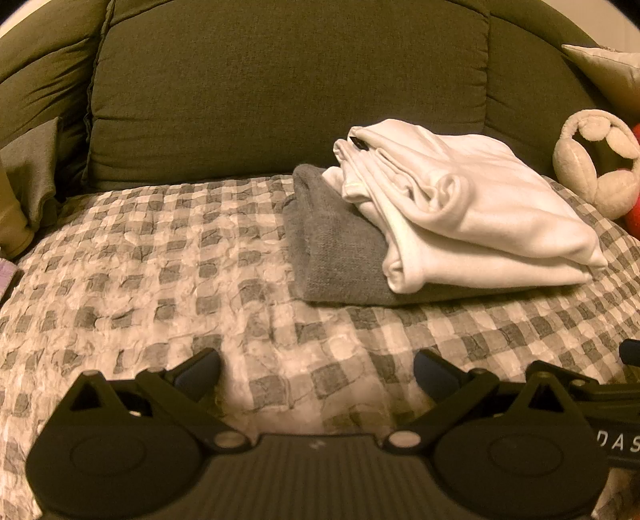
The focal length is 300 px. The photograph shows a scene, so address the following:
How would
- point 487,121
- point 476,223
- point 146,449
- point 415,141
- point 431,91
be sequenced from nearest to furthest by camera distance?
point 146,449, point 476,223, point 415,141, point 431,91, point 487,121

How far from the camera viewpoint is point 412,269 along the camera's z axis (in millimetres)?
132

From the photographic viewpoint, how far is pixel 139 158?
0.906ft

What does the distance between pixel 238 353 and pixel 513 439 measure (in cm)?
13.2

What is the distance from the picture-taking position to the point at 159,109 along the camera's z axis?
0.834ft

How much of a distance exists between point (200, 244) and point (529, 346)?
0.801 ft

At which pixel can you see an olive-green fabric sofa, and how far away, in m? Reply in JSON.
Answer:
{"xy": [287, 84], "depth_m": 0.253}

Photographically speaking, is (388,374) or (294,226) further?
(294,226)

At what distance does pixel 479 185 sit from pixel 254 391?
0.532 feet

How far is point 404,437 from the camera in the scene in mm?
61

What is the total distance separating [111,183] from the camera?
0.952 ft

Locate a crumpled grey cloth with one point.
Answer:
[35,173]

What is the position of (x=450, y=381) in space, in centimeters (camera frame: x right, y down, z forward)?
(5.2, 3.8, 10.3)

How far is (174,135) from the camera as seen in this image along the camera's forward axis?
26.7 centimetres

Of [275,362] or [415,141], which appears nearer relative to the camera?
[275,362]

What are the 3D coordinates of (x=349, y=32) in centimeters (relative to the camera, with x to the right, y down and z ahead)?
(3.6, -26.7, 23.5)

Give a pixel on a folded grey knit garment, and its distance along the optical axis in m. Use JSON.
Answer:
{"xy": [333, 243], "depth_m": 0.158}

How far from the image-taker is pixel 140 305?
173 mm

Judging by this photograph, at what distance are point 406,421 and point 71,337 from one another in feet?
0.659

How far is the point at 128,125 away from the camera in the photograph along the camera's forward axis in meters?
0.260
